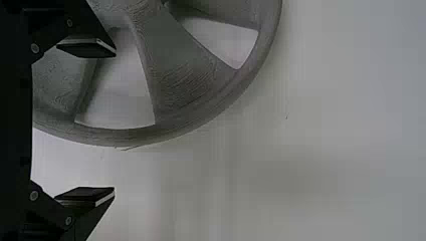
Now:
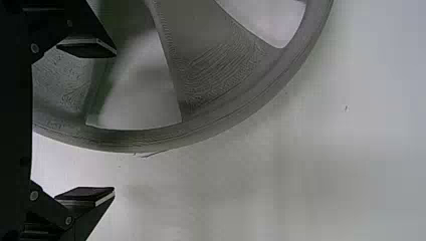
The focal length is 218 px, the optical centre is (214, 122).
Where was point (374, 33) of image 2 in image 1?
[310, 59]
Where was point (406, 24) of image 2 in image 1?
[334, 53]
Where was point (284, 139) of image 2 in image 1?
[236, 140]
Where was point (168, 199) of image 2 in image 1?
[141, 186]
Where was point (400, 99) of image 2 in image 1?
[327, 112]
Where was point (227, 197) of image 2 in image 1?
[189, 185]
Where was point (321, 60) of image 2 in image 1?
[268, 78]
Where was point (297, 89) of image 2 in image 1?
[248, 101]
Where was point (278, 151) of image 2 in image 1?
[231, 149]
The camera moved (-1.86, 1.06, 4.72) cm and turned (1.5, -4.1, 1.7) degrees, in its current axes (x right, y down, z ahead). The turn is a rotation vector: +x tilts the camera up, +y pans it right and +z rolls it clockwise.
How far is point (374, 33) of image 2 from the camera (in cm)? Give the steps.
Match in image 1: (310, 59)
Lens distortion: small
With the camera's turn undone = (310, 59) rotated by (-1.5, 4.1, -1.7) degrees = (327, 60)
Shift in x = 327 - 374 = -47 px
Pixels from centre = 327 - 214 = 113 px
Depth = (focal length * move right - pixels from centre * move ahead) / shift = (218 * (-1.86) - 113 * 4.72) / (-47) = (-405.48 - 533.36) / (-47) = -938.84 / (-47) = 20.0 cm
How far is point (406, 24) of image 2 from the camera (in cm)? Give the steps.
Match in image 1: (334, 53)
Lens distortion: small
With the camera's turn undone = (334, 53) rotated by (-1.5, 4.1, -1.7) degrees = (352, 53)
Shift in x = 352 - 406 = -54 px
Pixels from centre = 352 - 214 = 138 px
Depth = (focal length * move right - pixels from centre * move ahead) / shift = (218 * (-1.86) - 138 * 4.72) / (-54) = (-405.48 - 651.36) / (-54) = -1056.84 / (-54) = 19.6 cm
